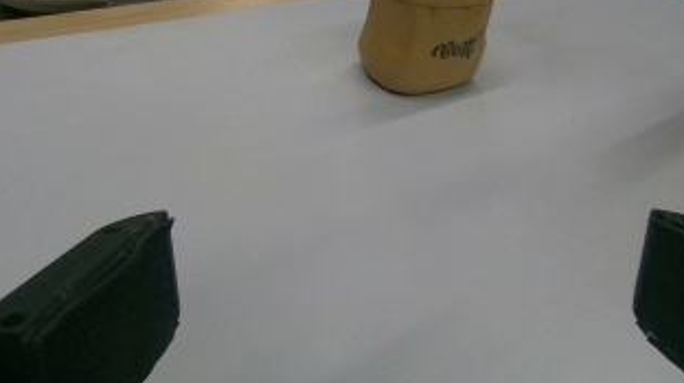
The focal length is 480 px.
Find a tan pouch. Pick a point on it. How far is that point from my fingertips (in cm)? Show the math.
Where the fingertips would meet: at (396, 230), depth: about 11.4 cm
Tan pouch: at (422, 40), depth: about 28.8 cm
Forward = object depth - fingertip depth = 28.8 - 11.4 = 17.4 cm
Right of the fingertips: about 3.1 cm
Down from the fingertips: about -10.4 cm
Straight-line distance = sqrt(forward^2 + right^2 + down^2) = sqrt(17.4^2 + 3.1^2 + (-10.4)^2) = 20.5 cm
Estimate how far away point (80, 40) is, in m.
0.34
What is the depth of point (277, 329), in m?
0.18
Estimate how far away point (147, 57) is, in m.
0.33
